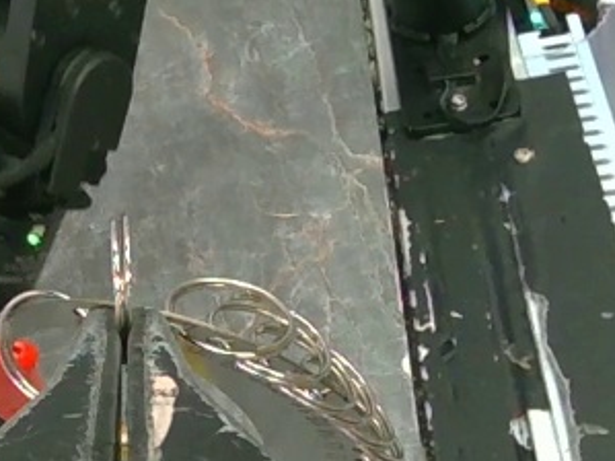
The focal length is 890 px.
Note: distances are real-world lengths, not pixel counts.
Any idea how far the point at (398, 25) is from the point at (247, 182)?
5.7 inches

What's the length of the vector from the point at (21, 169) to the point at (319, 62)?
13.8 inches

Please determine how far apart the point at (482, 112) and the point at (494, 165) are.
1.4 inches

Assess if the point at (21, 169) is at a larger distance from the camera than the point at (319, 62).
No

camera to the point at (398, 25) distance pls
24.0 inches

